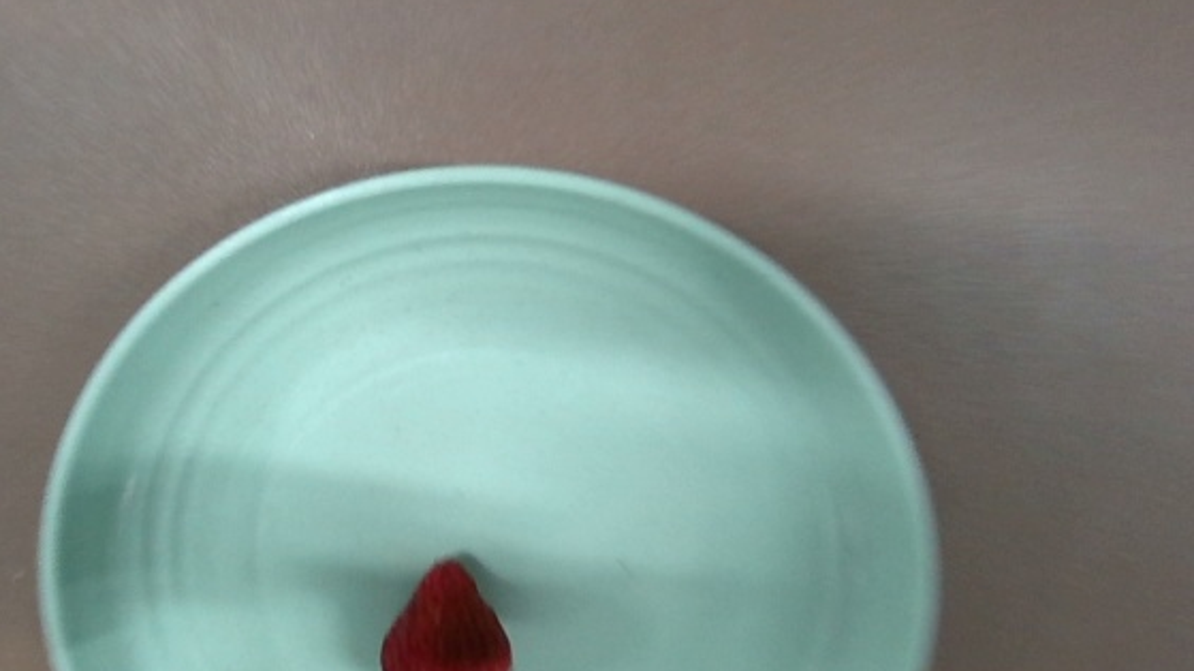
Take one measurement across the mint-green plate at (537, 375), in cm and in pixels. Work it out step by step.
Actual size ≈ 19.4 cm
Edge pixels: (41, 549), (932, 549)
Size in pixels = 932 - 41 = 891 px
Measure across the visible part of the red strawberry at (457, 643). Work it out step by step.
Actual size ≈ 2.9 cm
Edge pixels: (385, 643), (509, 643)
Size in pixels = 509 - 385 = 124 px
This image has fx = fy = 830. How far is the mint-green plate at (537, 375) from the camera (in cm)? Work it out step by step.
Depth = focal length × actual size / size in pixels = 830 × 19.4 / 891 = 18.1 cm
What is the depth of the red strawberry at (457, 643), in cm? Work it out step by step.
Depth = focal length × actual size / size in pixels = 830 × 2.9 / 124 = 19.4 cm
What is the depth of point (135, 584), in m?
0.197
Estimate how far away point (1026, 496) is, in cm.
20.4
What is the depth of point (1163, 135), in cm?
18.1
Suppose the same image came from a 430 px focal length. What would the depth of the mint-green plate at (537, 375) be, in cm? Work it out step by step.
Depth = focal length × actual size / size in pixels = 430 × 19.4 / 891 = 9.4 cm
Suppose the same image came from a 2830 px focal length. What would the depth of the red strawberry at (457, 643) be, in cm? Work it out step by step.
Depth = focal length × actual size / size in pixels = 2830 × 2.9 / 124 = 66.2 cm
